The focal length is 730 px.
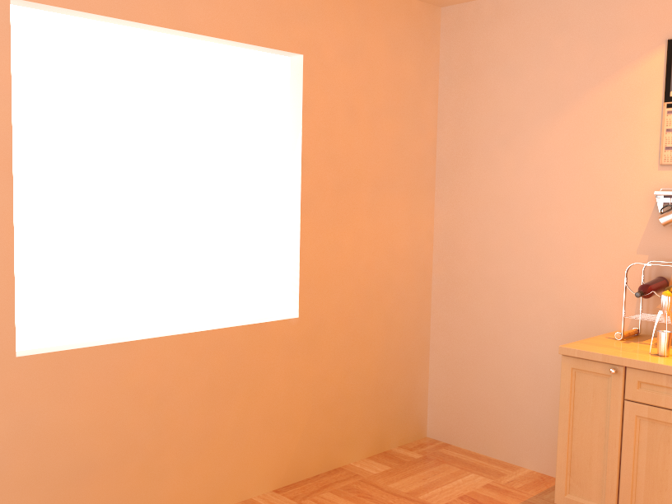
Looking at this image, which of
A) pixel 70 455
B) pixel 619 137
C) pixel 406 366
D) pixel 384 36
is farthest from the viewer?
pixel 406 366

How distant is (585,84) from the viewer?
12.8 ft

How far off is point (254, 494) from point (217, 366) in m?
0.75

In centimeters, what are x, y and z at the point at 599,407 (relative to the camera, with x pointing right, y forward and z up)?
(117, 329, -69)

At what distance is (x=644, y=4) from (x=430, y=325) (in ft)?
7.12

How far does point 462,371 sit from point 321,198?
4.80 feet

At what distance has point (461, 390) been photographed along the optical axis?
4.52 m

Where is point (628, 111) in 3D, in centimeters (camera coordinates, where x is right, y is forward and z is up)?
(147, 374, 71)

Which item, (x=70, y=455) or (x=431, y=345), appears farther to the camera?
(x=431, y=345)

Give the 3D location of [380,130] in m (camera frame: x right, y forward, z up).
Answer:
(0.25, 4.19, 0.69)

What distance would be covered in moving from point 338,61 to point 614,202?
1.61 metres

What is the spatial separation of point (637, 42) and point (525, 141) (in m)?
0.75

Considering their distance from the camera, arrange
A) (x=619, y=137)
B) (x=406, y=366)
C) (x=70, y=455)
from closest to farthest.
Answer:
(x=70, y=455), (x=619, y=137), (x=406, y=366)

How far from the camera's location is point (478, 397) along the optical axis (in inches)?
175

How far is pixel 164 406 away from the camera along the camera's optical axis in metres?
3.29

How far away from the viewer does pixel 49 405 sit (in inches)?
114

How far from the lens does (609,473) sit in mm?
3254

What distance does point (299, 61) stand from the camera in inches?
148

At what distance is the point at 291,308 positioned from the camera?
12.7 ft

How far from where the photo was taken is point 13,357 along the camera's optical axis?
2784mm

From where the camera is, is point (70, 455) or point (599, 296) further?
point (599, 296)

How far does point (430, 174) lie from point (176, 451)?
2273 mm

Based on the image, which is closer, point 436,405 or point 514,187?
point 514,187
